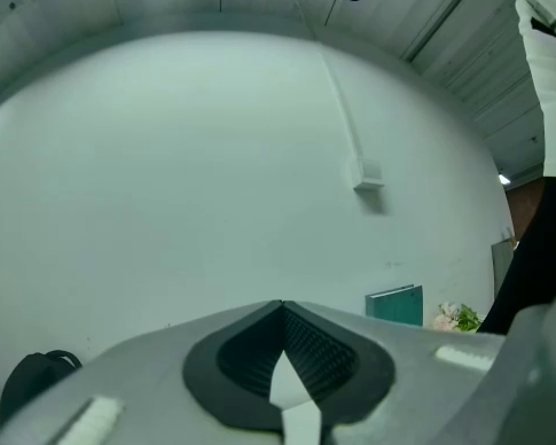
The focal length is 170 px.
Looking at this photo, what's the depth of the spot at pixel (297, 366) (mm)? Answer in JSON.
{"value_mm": 84}

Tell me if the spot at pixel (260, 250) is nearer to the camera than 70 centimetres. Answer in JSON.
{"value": true}

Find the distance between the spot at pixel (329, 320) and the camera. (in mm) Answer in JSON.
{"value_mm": 75}

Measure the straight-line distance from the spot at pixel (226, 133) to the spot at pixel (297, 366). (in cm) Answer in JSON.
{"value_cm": 49.0}

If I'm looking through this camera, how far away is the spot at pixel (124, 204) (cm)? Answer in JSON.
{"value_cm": 33.4}

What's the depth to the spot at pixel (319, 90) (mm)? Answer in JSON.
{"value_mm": 531}

